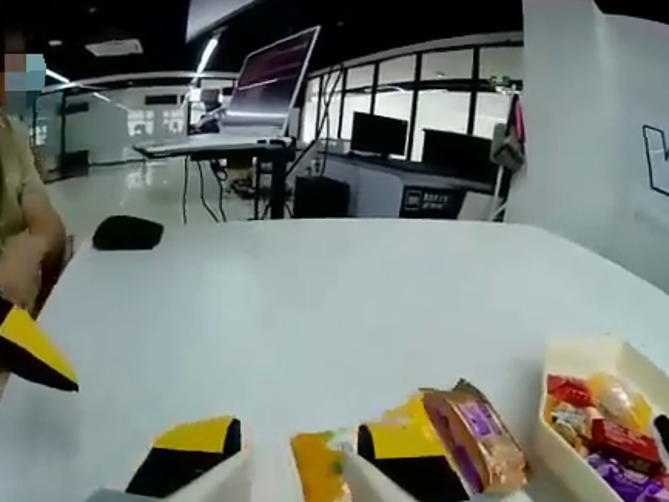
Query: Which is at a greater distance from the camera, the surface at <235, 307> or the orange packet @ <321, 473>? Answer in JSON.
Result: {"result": "surface at <235, 307>"}
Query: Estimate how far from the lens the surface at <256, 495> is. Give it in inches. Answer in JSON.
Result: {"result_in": 4.4}
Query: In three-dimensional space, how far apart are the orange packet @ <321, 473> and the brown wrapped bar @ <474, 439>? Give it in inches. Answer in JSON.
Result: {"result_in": 3.2}
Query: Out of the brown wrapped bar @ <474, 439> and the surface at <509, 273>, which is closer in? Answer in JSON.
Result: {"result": "brown wrapped bar @ <474, 439>"}
